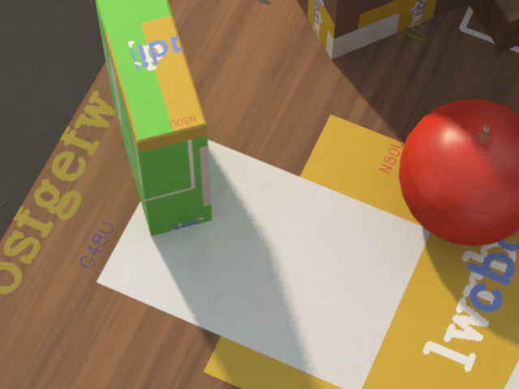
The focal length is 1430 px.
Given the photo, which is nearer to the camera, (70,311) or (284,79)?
(70,311)

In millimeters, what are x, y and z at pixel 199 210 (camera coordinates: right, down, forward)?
(-26, 7, 622)

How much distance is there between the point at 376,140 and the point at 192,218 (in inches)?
3.70

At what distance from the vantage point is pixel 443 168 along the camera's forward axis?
1.929 feet

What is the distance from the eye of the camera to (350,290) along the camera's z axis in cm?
62.1

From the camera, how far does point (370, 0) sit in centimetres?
64.0

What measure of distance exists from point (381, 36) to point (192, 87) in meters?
0.14

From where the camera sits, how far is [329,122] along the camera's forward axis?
0.66 m

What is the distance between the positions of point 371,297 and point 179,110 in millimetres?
127

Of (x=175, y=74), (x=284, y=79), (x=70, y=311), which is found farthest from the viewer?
(x=284, y=79)

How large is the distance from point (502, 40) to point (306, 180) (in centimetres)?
11.5

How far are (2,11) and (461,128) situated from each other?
101.7 centimetres

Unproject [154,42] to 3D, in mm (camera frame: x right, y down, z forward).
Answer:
(-42, -61, 572)

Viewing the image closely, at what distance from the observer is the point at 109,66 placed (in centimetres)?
60.6

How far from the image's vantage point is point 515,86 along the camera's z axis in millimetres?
667

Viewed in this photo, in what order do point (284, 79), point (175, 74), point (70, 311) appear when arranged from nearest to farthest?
1. point (175, 74)
2. point (70, 311)
3. point (284, 79)

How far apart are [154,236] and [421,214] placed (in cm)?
11.9

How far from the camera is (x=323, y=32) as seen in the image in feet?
2.18

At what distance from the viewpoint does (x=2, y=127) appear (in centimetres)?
146.7

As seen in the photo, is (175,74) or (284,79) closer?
(175,74)

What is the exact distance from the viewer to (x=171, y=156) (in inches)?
22.47

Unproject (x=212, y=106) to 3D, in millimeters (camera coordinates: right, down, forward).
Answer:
(-22, -41, 661)

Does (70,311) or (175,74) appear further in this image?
(70,311)
